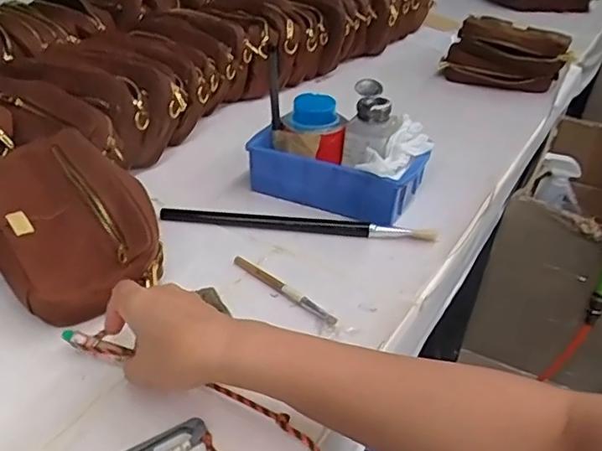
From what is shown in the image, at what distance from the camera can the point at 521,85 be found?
3.863ft

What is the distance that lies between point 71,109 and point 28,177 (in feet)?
0.47

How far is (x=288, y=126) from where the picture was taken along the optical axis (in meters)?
0.73

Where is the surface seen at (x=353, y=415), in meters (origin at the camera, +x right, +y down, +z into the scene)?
(0.034, 0.122, 0.373)

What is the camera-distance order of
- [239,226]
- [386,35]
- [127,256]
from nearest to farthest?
[127,256] < [239,226] < [386,35]

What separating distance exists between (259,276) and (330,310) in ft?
0.27

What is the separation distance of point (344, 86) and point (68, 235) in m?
0.73

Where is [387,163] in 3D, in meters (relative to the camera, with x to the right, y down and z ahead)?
(0.095, -0.069, 0.641)

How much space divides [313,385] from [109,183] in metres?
0.30

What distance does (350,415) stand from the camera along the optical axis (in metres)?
0.37

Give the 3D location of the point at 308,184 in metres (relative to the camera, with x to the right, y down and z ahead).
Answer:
(0.008, -0.048, 0.675)

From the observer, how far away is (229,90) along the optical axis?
92.6 cm

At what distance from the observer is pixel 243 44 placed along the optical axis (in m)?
0.93

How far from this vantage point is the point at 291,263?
0.59m

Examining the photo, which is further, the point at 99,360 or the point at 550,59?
the point at 550,59

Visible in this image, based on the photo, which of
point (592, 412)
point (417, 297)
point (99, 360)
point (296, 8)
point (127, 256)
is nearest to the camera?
point (592, 412)

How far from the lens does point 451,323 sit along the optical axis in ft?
3.31

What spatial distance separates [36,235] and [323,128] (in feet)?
1.18

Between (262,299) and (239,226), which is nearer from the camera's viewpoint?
(262,299)

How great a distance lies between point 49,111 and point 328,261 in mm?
364

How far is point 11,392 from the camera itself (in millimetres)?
437

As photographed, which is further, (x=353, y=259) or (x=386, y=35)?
(x=386, y=35)

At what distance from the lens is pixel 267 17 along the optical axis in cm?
101.9
